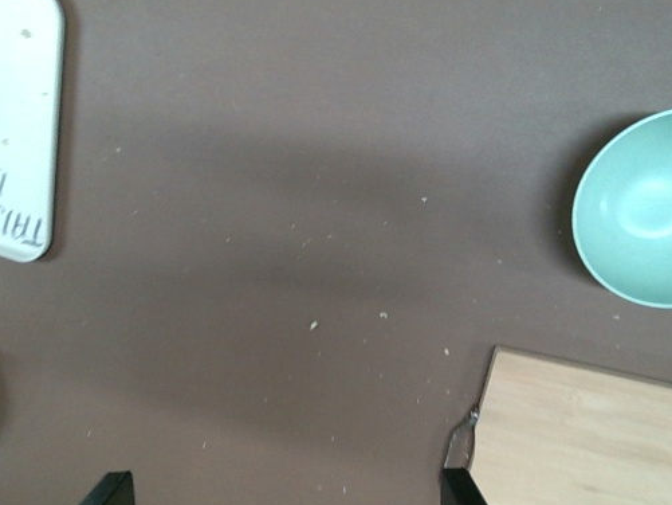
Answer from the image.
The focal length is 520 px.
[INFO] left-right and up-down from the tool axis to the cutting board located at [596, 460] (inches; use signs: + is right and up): 9.6, -4.6
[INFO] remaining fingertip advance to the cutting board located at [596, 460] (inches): 10.2
